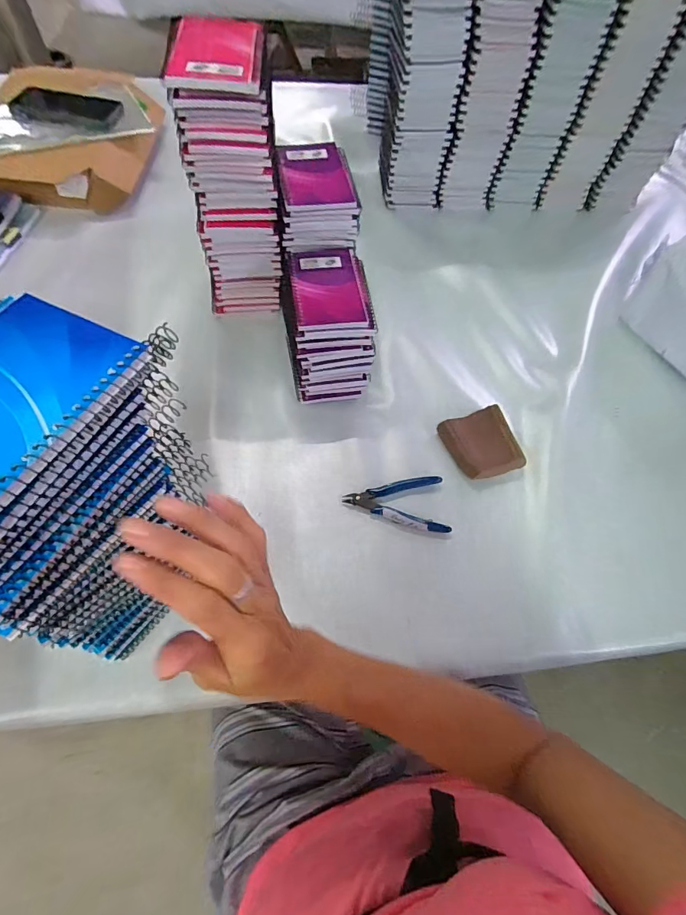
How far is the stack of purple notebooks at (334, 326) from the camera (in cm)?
56.0
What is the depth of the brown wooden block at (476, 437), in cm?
54.1
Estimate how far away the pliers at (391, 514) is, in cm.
50.1
